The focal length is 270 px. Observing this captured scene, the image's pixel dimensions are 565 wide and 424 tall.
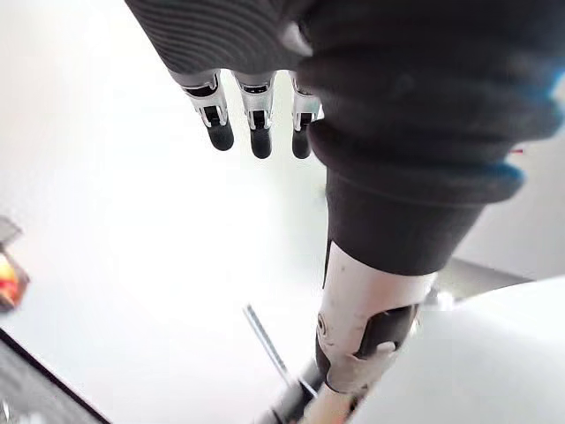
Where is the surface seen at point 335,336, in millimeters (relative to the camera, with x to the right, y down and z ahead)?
(21, 51, 118)

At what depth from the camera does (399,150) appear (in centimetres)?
6.2

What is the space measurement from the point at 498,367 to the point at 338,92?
200 mm

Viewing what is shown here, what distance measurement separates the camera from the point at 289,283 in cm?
113.4

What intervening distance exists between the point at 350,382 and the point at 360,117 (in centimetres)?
13.8

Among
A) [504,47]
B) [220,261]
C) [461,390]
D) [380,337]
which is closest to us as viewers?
[504,47]

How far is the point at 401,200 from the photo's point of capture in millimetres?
68

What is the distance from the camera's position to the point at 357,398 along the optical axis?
203mm

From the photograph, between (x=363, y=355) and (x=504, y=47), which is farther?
(x=363, y=355)

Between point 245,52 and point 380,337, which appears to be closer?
point 245,52

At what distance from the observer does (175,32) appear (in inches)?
2.81

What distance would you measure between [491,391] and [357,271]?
0.15 metres

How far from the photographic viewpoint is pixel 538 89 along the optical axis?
0.168 ft

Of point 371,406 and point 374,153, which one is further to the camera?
point 371,406

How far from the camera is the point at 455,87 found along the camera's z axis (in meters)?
0.05

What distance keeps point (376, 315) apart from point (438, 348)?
0.14 meters

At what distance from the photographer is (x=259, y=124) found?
0.552 ft

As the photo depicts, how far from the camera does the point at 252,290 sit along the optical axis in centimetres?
106.8

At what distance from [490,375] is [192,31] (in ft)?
0.76

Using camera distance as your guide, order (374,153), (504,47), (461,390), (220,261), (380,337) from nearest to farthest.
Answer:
(504,47)
(374,153)
(380,337)
(461,390)
(220,261)

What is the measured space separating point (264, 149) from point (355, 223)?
0.418 feet

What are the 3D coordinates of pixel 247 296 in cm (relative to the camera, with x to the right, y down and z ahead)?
(-16.8, 30.6, 106.5)

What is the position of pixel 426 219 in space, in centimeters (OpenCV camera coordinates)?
(3.7, 0.0, 7.1)
